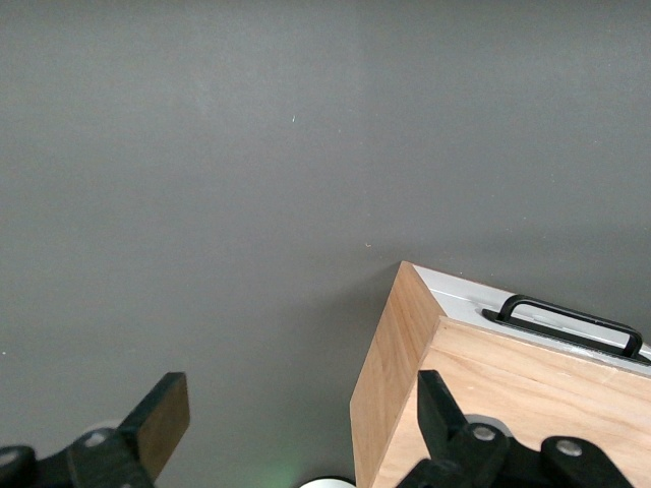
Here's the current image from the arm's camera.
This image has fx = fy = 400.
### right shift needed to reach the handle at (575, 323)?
Yes

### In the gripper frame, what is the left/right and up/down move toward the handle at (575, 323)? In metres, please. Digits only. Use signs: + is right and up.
0.307, -0.056

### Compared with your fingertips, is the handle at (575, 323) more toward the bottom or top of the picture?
Top

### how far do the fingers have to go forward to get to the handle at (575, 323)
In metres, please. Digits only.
0.305

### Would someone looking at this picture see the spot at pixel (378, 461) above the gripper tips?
No

